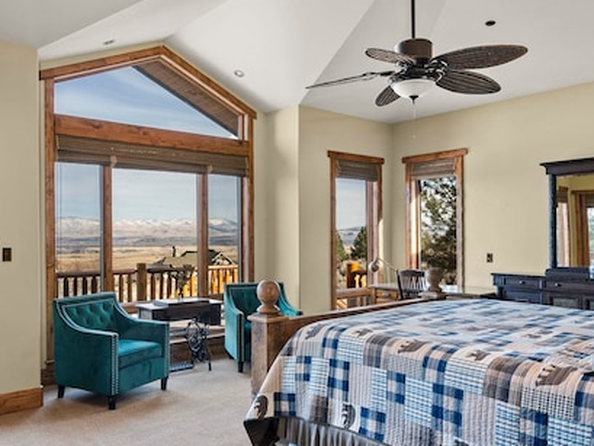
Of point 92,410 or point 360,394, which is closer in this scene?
point 360,394

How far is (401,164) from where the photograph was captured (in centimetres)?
730

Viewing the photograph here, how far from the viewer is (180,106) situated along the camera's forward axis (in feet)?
19.2

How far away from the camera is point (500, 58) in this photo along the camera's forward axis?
3.12m

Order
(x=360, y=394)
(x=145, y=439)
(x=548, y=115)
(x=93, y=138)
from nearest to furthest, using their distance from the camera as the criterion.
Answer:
(x=360, y=394), (x=145, y=439), (x=93, y=138), (x=548, y=115)

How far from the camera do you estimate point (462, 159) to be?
664 centimetres

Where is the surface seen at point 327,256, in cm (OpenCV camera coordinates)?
(37, 42, 651)

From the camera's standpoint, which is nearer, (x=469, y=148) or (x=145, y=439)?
(x=145, y=439)

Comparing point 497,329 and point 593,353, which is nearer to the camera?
point 593,353

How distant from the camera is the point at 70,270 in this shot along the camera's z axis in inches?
196

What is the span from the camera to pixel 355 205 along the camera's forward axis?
7.09 m

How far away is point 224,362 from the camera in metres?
5.52

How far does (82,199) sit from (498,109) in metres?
4.85

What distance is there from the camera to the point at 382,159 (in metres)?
7.24

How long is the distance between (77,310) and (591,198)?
5.20 meters

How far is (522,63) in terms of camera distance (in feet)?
17.6

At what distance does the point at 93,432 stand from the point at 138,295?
2171mm

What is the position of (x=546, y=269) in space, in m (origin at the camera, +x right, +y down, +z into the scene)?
(2.67, 0.51, 5.76)

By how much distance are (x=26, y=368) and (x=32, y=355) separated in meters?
0.11

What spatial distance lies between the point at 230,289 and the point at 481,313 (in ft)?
8.95

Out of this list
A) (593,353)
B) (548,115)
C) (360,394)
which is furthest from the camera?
(548,115)

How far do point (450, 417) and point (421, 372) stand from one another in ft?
0.72

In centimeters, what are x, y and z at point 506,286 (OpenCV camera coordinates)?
(229, 71, 586)
